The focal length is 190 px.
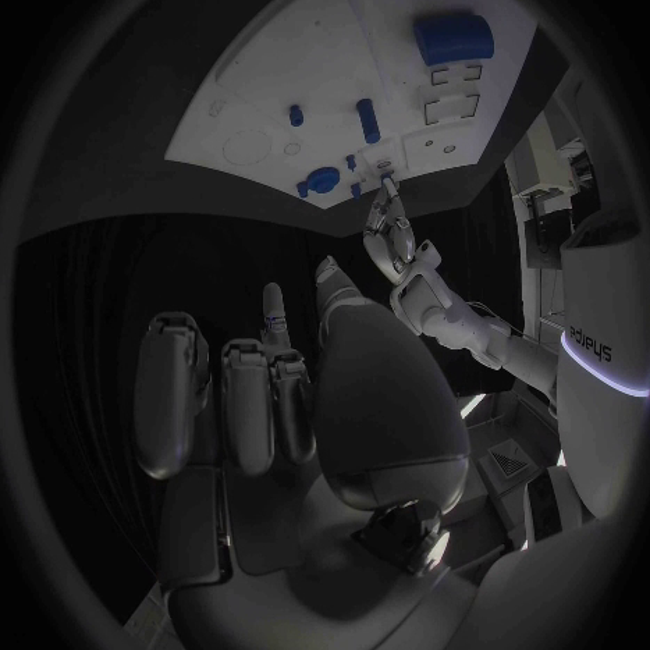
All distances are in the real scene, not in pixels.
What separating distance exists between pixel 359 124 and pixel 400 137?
0.089 metres

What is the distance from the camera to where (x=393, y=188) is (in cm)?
30.0

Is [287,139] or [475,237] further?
[475,237]

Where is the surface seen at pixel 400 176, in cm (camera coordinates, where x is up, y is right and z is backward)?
(25.2, 16.0, -33.0)

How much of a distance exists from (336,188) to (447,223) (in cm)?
114.3

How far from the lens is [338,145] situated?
0.732ft

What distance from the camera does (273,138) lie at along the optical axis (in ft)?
0.591

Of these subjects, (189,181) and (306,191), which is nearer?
(189,181)

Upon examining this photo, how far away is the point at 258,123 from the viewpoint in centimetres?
15.0

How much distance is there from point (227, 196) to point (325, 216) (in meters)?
0.314

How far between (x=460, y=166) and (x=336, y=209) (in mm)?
330

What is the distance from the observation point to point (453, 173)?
1.040 ft

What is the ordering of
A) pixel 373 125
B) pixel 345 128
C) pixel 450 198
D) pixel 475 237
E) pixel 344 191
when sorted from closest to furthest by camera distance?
pixel 373 125 < pixel 345 128 < pixel 344 191 < pixel 450 198 < pixel 475 237

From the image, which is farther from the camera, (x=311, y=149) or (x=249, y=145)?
(x=311, y=149)

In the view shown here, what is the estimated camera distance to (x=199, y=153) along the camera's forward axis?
0.156m

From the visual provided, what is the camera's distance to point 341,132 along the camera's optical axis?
0.596ft

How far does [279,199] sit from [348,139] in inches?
7.78

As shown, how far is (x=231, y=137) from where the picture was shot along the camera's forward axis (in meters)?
0.154

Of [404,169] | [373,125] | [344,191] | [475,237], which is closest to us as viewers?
[373,125]

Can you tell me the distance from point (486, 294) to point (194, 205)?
5.474 ft

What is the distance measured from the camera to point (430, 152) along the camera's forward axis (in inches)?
9.33

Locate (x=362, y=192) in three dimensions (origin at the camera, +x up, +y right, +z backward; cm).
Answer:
(25.5, 9.2, -40.3)

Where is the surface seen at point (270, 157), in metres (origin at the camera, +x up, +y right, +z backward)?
(0.189, -0.075, -0.216)
